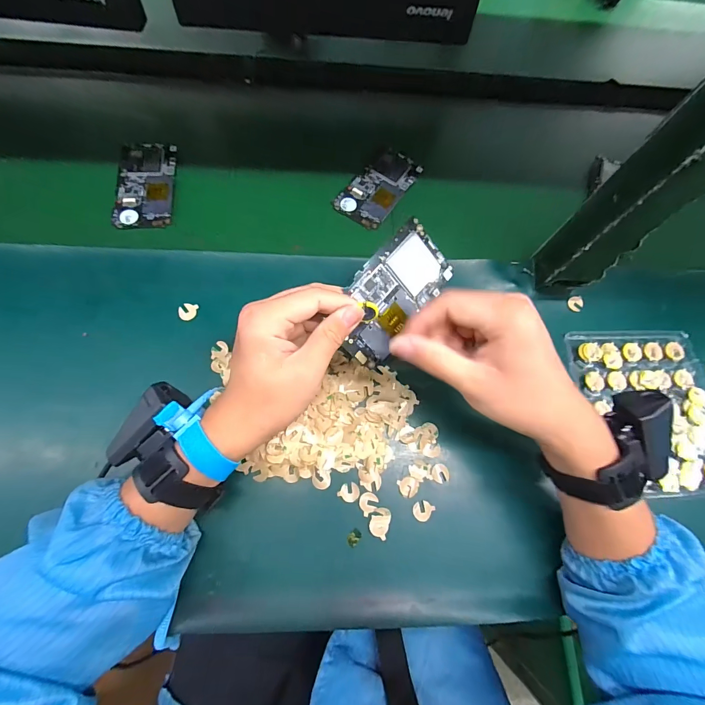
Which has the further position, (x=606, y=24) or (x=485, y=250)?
(x=606, y=24)

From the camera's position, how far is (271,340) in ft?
0.80

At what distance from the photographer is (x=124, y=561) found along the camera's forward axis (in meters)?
0.23

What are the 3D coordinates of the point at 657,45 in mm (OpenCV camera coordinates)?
(505, -508, 585)

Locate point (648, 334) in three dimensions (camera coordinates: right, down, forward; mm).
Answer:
(330, -20, 394)

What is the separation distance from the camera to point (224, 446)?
0.846 ft

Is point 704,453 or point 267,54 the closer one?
point 704,453

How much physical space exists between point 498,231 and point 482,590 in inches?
19.21

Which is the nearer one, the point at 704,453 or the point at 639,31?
the point at 704,453

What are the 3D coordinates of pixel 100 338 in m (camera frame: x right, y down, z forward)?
(-0.265, -0.015, 0.371)

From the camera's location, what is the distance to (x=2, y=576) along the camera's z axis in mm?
235

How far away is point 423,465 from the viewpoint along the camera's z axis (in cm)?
34.2

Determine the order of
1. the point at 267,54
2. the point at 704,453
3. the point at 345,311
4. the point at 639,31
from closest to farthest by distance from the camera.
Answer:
the point at 345,311 < the point at 704,453 < the point at 267,54 < the point at 639,31

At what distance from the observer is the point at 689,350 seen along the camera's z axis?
1.286 feet

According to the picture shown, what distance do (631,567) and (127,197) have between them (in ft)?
1.97

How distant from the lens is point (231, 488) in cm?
32.5

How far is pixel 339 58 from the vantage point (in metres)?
0.59

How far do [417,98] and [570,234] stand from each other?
47.4cm

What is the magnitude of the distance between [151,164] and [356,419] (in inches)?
15.84

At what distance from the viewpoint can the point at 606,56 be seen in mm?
637

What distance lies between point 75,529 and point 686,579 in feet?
1.35

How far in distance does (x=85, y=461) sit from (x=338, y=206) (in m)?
0.38

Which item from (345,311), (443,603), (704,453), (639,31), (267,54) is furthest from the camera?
(639,31)
